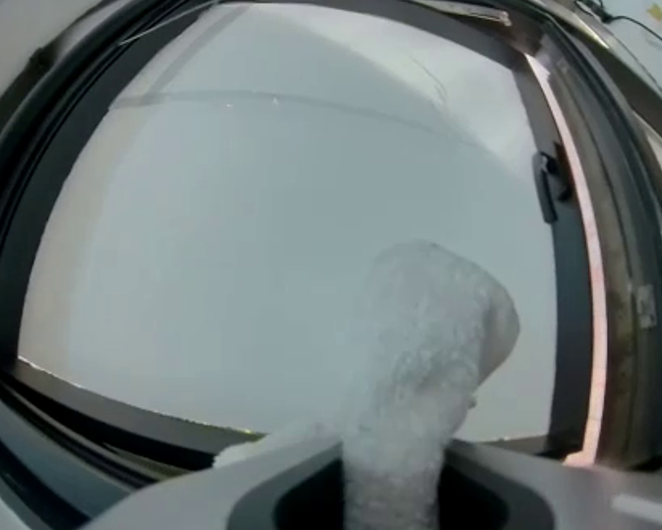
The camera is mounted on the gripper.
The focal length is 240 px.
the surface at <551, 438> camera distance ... 16 cm
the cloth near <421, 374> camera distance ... 7 cm
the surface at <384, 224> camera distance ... 25 cm
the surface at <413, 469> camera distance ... 6 cm
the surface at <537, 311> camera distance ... 23 cm
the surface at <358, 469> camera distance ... 7 cm
